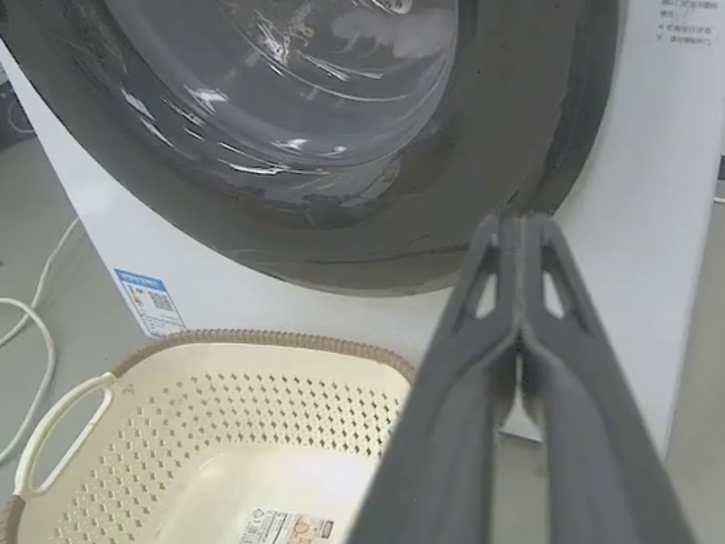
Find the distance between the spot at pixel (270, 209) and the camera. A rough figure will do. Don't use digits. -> Fifty-two centimetres.
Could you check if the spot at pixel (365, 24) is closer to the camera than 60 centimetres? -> Yes.
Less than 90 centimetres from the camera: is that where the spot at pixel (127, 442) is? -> Yes.
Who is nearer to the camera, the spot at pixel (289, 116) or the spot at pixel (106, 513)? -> The spot at pixel (289, 116).
